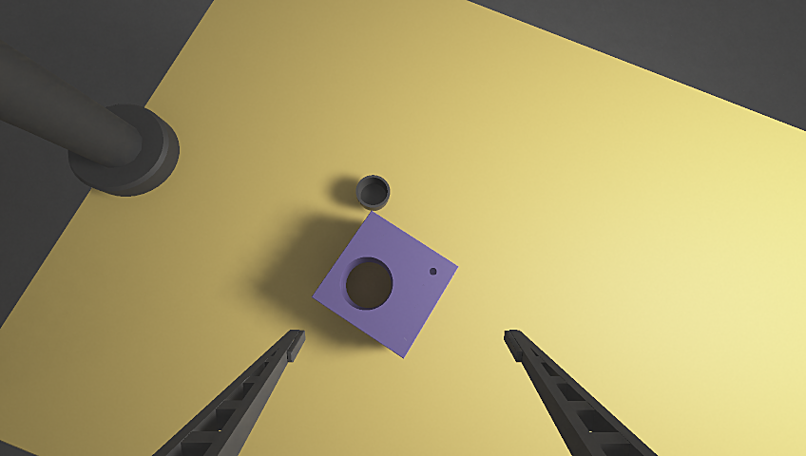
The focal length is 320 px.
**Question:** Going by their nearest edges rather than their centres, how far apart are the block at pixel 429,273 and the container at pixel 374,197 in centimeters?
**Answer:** Approx. 0.9cm.

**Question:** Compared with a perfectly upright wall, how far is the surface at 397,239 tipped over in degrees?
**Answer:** Approx. 90 deg.

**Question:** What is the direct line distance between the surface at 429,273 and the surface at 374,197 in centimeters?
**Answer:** Approx. 10.1cm.

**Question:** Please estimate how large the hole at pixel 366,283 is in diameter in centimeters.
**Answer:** Approx. 4.4cm.

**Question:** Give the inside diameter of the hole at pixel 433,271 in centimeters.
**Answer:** Approx. 0.6cm.

